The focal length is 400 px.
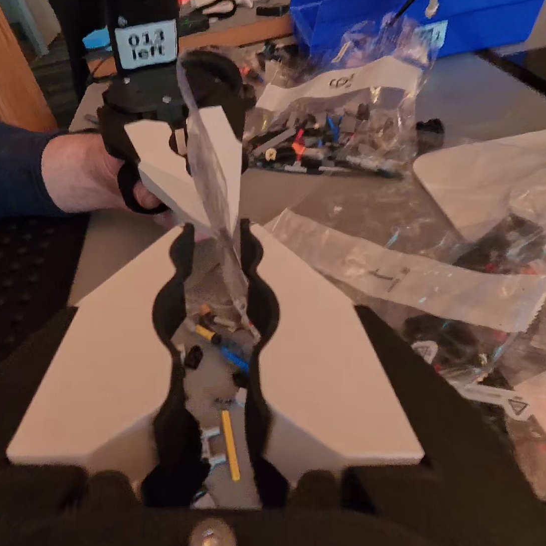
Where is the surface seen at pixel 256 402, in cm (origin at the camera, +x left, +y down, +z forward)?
(0.4, 2.3, 7.3)

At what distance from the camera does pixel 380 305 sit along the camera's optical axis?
27.9 cm

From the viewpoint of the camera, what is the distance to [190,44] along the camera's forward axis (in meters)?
0.70

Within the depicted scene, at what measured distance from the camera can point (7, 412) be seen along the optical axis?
0.208 feet

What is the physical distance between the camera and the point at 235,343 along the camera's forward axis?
0.26 m

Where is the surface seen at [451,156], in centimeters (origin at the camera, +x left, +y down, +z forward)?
(-16.2, -11.0, 40.5)

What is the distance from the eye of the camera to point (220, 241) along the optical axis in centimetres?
18.4

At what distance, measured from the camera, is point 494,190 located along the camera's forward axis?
36.3 centimetres

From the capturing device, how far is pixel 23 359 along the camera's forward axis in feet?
0.24

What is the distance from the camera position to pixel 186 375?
26.8 centimetres

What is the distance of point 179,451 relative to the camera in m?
0.23

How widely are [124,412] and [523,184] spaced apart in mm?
381

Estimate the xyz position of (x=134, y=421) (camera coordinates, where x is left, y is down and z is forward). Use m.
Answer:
(0.024, 0.025, 0.065)

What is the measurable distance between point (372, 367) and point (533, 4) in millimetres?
642
